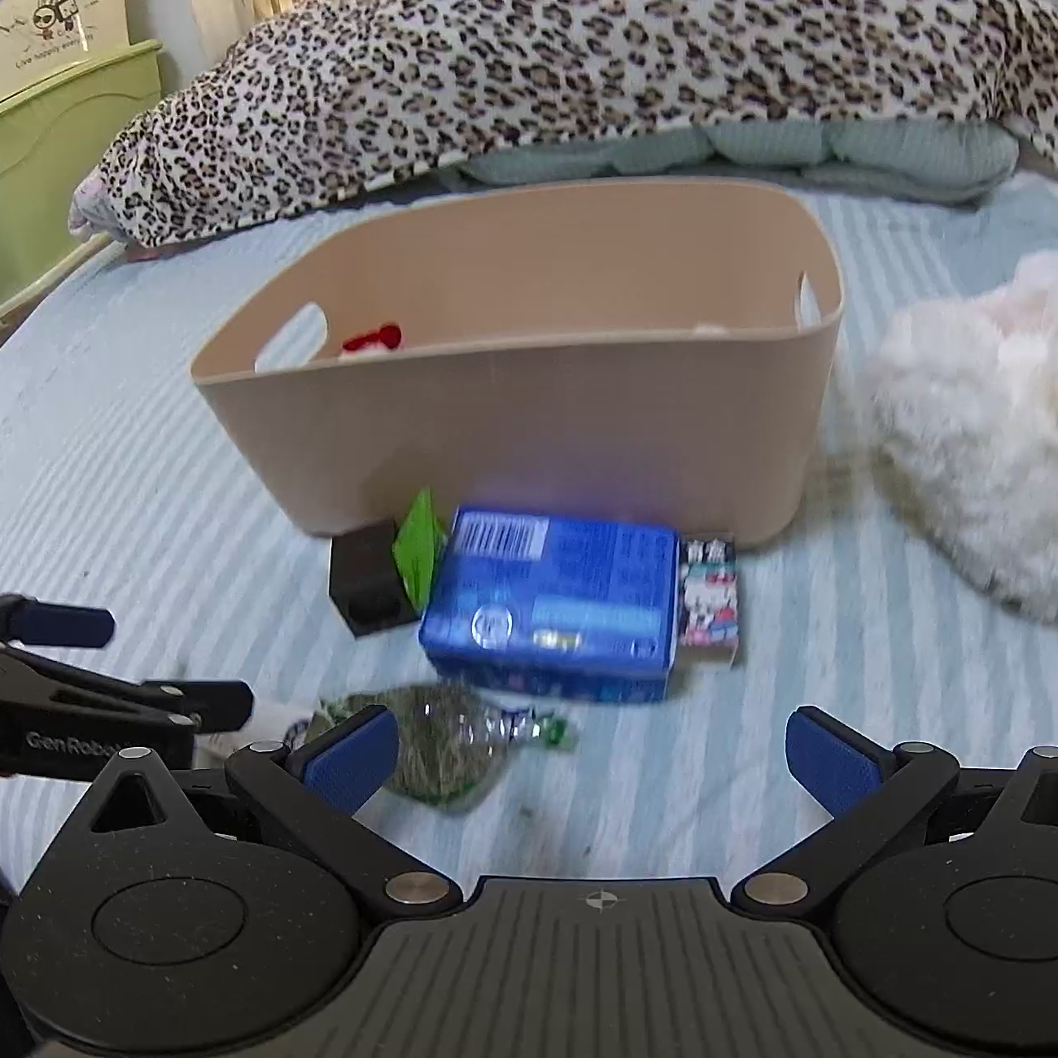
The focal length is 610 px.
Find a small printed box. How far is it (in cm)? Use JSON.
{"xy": [708, 599], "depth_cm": 23.8}
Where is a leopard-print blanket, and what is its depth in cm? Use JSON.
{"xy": [605, 90], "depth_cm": 50.5}
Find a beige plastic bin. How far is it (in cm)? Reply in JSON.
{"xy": [523, 408], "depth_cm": 21.1}
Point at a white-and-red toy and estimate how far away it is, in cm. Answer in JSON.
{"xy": [373, 338], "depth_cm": 35.0}
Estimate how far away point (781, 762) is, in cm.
21.6
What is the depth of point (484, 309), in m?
0.383
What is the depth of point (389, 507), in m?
0.271
